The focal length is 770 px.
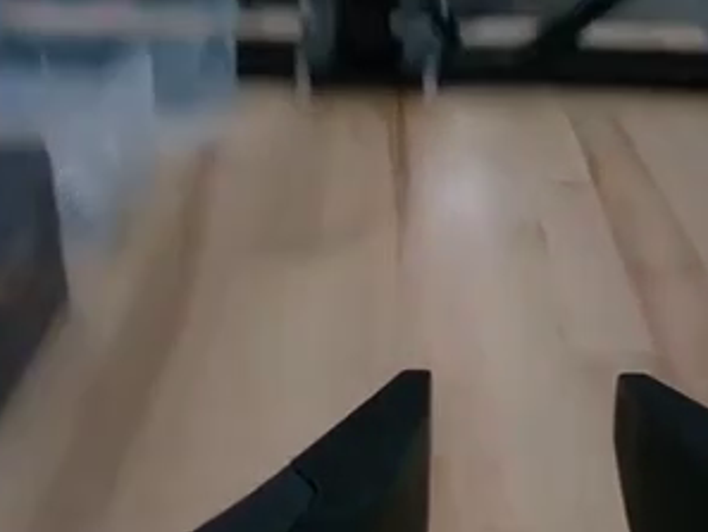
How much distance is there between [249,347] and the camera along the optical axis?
39.8cm

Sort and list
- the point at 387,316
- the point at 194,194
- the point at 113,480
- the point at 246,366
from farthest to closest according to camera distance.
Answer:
the point at 194,194, the point at 387,316, the point at 246,366, the point at 113,480

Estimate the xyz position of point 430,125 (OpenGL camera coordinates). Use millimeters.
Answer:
(62, 112, -618)

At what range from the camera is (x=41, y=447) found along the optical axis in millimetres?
346

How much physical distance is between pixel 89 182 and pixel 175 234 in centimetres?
5.5

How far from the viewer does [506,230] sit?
0.484 metres

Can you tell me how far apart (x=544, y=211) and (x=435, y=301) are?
128 millimetres

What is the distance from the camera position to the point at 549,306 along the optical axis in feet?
1.365

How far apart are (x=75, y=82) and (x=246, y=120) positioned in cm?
12.5

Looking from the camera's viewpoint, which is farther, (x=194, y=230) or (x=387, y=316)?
(x=194, y=230)

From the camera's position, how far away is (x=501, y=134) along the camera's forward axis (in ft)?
1.969

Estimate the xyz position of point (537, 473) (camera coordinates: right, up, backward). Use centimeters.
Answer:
(7.8, -8.9, -32.1)

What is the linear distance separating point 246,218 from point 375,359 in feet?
0.516

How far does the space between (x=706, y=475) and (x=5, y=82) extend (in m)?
0.600

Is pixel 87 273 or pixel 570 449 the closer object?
pixel 570 449

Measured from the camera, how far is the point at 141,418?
1.177 ft

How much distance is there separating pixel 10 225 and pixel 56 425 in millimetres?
91

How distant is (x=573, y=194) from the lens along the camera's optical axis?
1.712ft

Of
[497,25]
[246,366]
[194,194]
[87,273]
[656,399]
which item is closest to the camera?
[656,399]

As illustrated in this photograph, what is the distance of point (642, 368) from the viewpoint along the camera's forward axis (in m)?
0.372

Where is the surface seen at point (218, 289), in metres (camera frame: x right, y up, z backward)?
(-0.072, -0.013, -0.438)

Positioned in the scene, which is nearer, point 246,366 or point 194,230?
point 246,366

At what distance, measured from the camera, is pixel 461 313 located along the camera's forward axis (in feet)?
1.360
